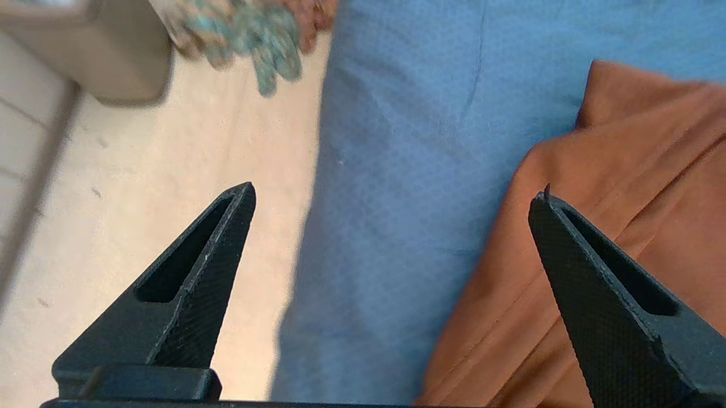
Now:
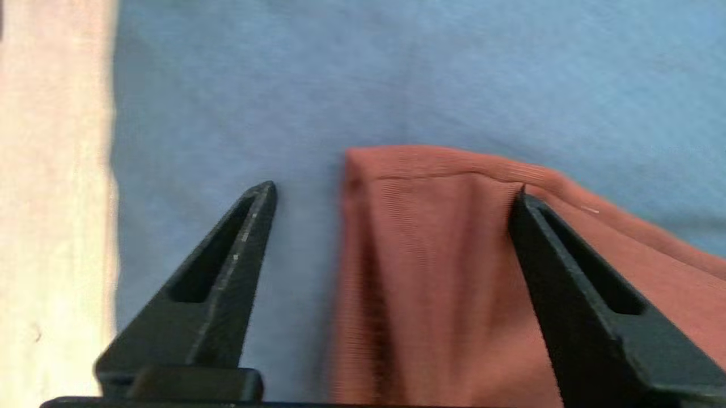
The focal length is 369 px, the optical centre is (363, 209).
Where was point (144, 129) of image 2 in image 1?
[370, 31]
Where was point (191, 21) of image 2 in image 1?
out of view
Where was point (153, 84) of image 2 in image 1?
[375, 15]
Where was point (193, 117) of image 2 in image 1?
[390, 29]
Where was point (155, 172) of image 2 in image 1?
[373, 47]
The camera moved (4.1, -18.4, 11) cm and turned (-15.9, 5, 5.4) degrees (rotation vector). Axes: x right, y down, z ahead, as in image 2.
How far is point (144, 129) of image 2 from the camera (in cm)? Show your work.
Same point in image 1: (370, 31)
Lens distortion: small
Without the rotation = (370, 31) rotated by (15.9, -5, -5.4) degrees = (310, -119)
Disparity in y = -119 - 129 = -248 px
Pixels from centre = -119 - 209 = -328 px
Depth = (focal length * move down - pixels from centre * move ahead) / disparity = (369 * (-18.4) - (-328) * 11) / (-248) = (-6789.6 - (-3608)) / (-248) = -3181.6 / (-248) = 12.8 cm
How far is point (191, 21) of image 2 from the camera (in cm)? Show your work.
Same point in image 1: out of view, so can't triangulate
Estimated depth ~ 12.8 cm
